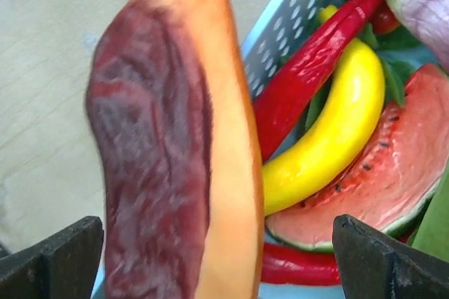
[INFO] remaining end effector advance to the blue basket seen at (x=292, y=8): 124mm.
[INFO] the blue basket seen at (x=292, y=8) lateral side vs the fingertips: Right.
